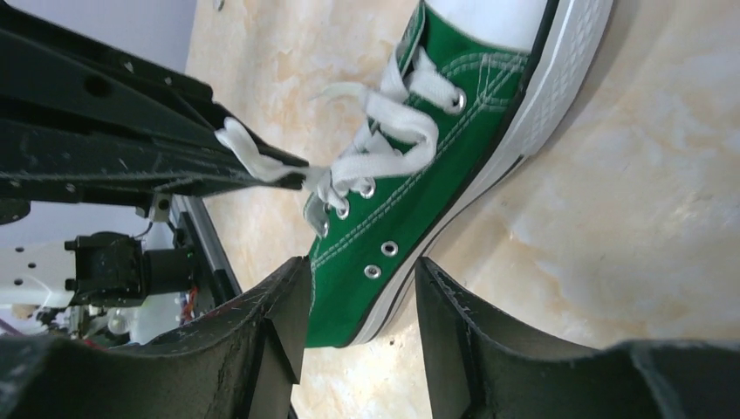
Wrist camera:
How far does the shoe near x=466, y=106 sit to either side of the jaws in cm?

Right 4.2 centimeters.

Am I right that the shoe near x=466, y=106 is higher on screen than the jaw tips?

Yes.

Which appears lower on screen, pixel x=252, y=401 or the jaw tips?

Pixel x=252, y=401.

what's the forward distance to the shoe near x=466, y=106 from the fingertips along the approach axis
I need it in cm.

4.5 centimeters.

